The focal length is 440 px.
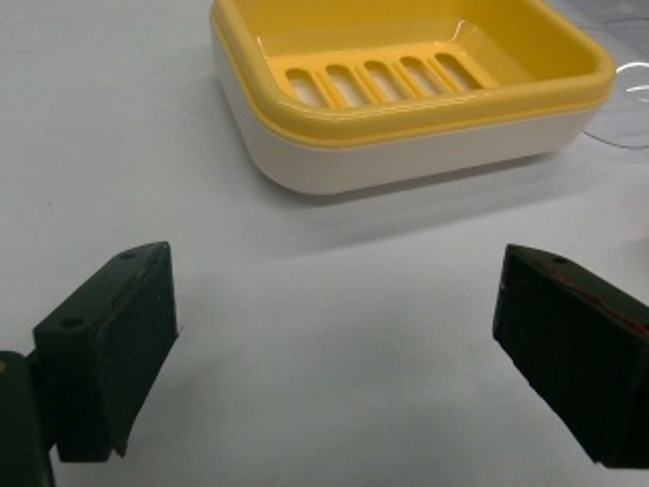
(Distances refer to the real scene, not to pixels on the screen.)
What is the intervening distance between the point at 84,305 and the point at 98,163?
0.313 feet

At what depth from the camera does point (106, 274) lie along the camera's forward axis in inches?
2.99

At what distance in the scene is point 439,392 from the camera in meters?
0.116

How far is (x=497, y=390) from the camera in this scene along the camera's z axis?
4.67 inches

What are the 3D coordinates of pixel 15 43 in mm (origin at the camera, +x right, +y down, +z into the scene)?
(-132, -86, 178)

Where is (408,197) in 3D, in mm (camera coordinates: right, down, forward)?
(29, -16, 156)

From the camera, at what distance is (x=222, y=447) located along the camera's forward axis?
10.0cm

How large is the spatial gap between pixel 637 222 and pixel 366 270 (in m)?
0.106

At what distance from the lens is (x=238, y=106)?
14.3 cm

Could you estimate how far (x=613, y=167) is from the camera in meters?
0.183

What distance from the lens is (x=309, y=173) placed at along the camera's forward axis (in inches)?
5.15

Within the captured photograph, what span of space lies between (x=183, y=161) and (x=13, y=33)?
0.111 metres

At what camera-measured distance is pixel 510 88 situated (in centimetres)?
13.9

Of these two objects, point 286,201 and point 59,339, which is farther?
point 286,201

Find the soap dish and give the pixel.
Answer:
(410, 92)

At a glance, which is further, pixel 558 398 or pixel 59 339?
pixel 558 398

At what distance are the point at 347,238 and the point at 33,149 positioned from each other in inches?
4.41

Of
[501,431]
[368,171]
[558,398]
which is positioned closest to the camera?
[558,398]
